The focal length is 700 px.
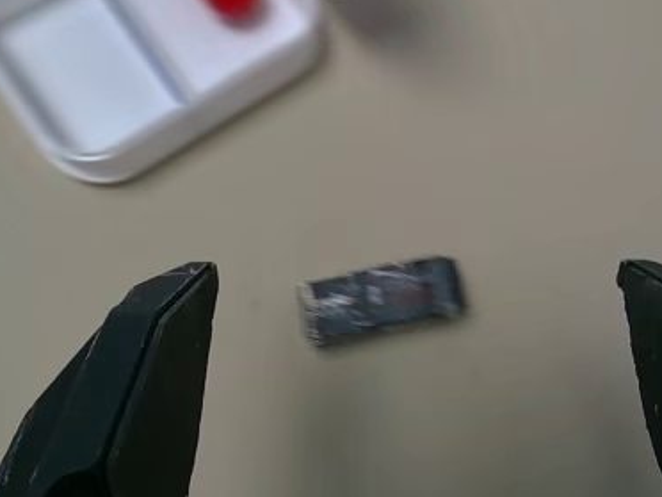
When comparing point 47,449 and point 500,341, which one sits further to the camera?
point 500,341

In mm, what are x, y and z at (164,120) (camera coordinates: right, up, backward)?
(-46, 35, -194)

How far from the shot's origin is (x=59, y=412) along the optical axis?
8.2 centimetres

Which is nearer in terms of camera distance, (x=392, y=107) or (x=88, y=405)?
(x=88, y=405)

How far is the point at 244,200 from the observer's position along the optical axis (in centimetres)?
20.2

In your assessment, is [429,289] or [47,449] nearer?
[47,449]

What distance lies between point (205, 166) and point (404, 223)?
60 millimetres

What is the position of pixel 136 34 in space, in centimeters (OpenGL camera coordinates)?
(-5.6, 6.2, -20.4)

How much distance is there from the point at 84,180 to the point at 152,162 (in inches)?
0.75

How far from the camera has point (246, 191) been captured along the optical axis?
0.203m

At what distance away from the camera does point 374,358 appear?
0.193 metres

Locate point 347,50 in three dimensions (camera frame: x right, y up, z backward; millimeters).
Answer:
(5, 61, -217)

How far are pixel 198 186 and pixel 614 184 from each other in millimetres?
124

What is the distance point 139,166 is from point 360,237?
0.214 feet

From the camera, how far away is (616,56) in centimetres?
22.0

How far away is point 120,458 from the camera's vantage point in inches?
3.10

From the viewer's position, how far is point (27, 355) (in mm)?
186

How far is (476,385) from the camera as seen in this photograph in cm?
19.2

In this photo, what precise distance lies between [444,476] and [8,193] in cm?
14.2

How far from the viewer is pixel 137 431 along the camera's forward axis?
8.5cm

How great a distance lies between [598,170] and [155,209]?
132 mm
